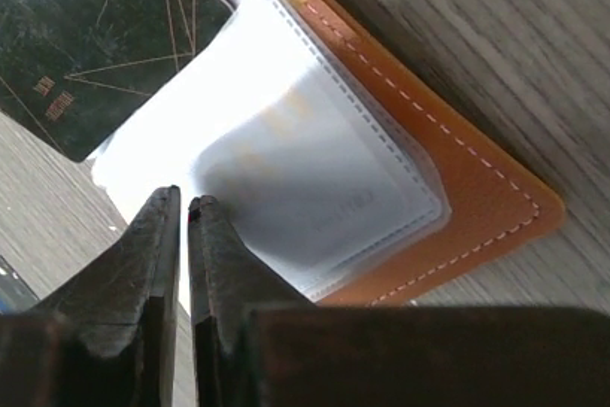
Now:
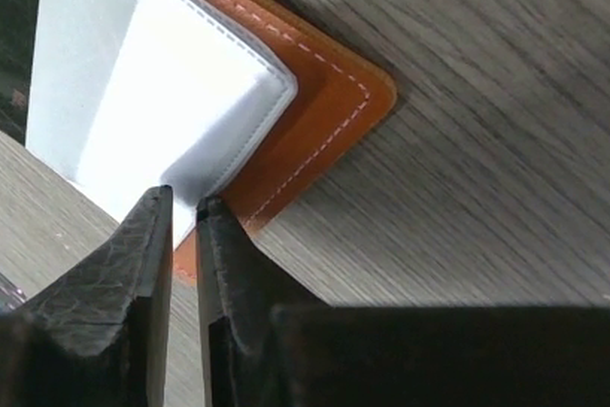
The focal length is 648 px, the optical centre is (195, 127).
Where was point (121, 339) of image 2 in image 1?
on the gripper
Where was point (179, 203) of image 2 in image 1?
hidden
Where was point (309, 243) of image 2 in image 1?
out of view
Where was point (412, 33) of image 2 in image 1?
out of view
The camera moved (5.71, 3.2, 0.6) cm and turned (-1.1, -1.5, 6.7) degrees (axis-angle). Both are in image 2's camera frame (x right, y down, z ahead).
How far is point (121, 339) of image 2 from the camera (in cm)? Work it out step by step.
In image 1: it moves with the camera, so can't triangulate
Estimated depth ≈ 6.6 cm
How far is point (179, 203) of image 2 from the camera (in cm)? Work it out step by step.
In image 1: hidden, so can't triangulate
Estimated depth ≈ 14.7 cm
